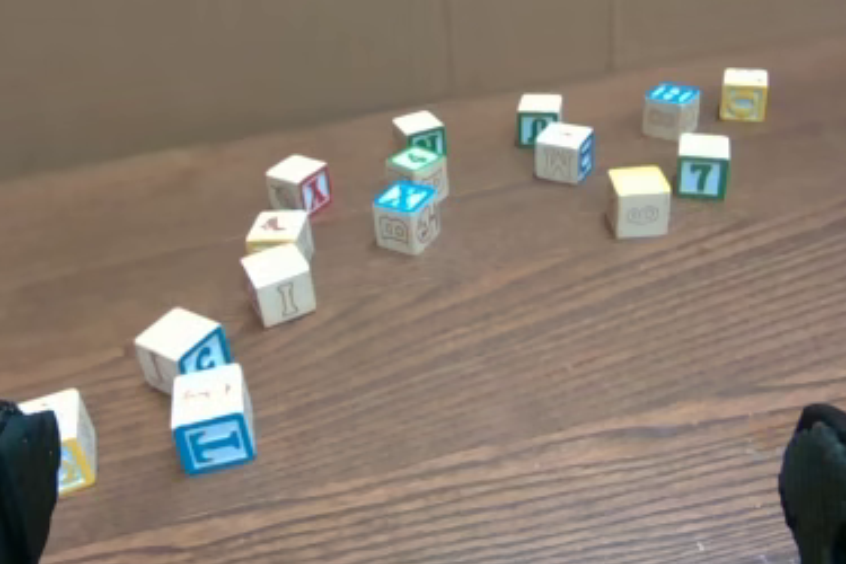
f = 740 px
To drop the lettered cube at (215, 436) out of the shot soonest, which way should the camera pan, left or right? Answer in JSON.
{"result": "right"}

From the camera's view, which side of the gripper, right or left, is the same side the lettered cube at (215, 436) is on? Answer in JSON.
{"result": "left"}

